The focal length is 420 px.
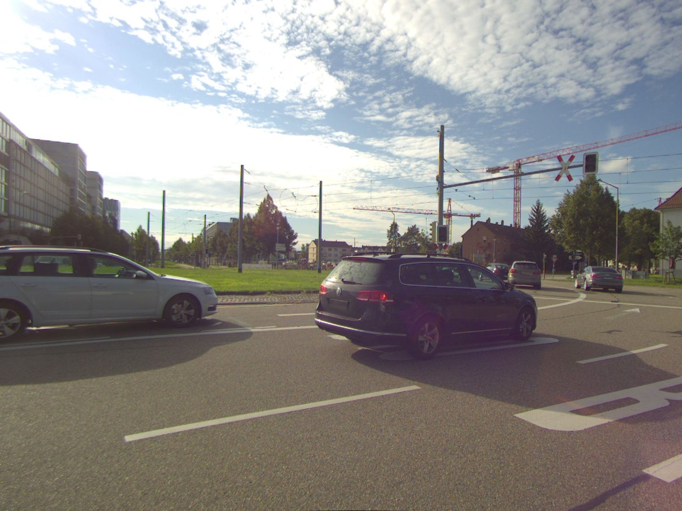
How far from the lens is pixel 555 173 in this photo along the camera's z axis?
20.7 meters

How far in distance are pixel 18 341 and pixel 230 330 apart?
10.5 feet

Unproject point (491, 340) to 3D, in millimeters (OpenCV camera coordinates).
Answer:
(2665, 1446, 7321)

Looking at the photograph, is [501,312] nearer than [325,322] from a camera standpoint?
No

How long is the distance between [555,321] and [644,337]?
203 cm

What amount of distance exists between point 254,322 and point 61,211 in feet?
295

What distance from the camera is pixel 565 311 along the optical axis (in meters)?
11.9

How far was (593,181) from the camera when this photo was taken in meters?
46.4

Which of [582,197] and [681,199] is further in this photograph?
[681,199]

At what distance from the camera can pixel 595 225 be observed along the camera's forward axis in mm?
44256

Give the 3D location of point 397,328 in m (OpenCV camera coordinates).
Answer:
(0.79, 0.98, 5.77)

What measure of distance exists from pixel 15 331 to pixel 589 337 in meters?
10.3

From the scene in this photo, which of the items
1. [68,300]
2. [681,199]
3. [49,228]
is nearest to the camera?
[68,300]

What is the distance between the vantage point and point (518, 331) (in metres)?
8.23

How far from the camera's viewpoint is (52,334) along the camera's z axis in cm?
720

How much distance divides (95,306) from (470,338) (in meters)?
6.62

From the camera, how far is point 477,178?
22.5 m

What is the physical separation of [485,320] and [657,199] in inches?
3331

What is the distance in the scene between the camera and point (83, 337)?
7.22 metres

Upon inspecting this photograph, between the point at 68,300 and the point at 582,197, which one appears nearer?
the point at 68,300

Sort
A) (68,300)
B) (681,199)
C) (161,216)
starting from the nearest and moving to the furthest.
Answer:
1. (68,300)
2. (161,216)
3. (681,199)

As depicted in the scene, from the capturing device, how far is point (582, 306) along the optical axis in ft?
42.7

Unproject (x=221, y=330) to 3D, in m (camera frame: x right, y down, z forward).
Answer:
(-2.18, 1.32, 7.78)
